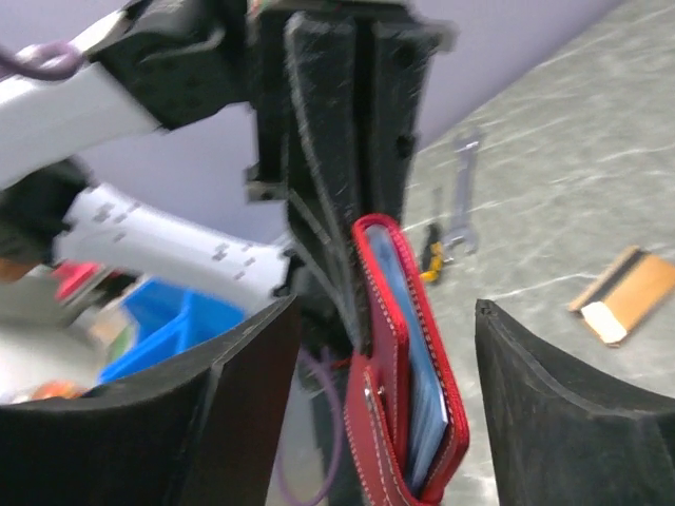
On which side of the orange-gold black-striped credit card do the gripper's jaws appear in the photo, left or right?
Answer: Left.
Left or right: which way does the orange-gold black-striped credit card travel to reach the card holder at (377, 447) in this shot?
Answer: Left.
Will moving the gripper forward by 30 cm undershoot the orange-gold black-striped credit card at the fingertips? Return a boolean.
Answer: False
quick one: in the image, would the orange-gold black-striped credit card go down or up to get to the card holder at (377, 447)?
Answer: Down.
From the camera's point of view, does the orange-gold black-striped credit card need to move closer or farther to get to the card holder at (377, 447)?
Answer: Closer.
